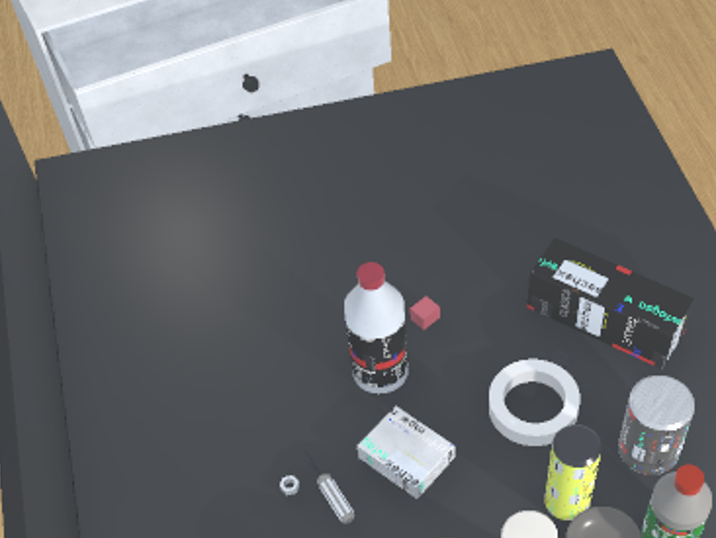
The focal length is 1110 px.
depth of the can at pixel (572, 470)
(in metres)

roughly 1.15 m

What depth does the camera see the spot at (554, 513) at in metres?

roughly 1.24 m

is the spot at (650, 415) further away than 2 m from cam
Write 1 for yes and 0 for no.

0

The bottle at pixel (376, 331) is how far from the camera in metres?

roughly 1.27 m

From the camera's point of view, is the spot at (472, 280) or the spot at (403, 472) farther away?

the spot at (472, 280)

